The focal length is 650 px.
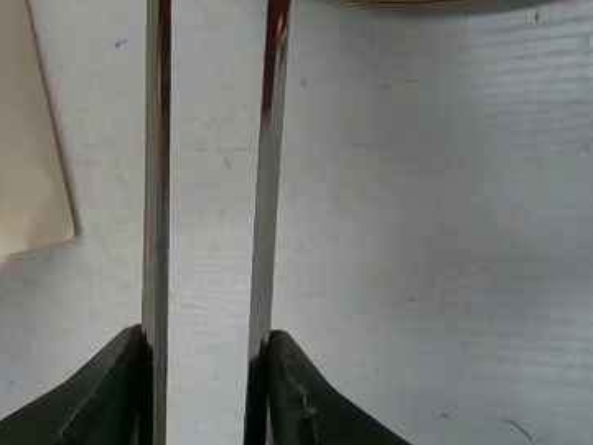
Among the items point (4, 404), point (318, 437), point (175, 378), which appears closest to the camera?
point (318, 437)

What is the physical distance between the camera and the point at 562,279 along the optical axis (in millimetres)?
214

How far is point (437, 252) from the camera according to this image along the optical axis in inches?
9.21

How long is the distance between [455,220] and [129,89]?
0.518 ft

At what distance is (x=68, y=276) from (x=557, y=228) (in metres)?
0.243

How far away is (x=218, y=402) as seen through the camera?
0.981ft

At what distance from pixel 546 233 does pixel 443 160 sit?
0.041 m

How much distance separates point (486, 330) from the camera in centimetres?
23.0

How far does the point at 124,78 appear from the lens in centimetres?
29.4

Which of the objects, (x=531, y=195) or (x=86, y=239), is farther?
(x=86, y=239)

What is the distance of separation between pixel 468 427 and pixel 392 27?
0.477ft

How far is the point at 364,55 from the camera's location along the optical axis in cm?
23.5

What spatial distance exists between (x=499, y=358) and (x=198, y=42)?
170mm

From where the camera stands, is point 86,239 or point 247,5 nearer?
point 247,5

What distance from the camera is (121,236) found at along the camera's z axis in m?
0.313

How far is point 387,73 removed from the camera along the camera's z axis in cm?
23.2

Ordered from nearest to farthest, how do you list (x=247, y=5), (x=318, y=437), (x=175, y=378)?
(x=318, y=437) → (x=247, y=5) → (x=175, y=378)

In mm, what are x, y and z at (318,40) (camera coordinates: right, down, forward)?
(8, -66, 243)

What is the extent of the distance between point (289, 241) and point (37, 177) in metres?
0.137

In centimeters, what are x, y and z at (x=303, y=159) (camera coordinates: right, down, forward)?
(0.2, -2.4, 25.4)

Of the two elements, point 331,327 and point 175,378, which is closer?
point 331,327

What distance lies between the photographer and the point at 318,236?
25.7 cm

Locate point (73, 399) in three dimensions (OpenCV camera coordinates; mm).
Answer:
(-34, 27, 94)
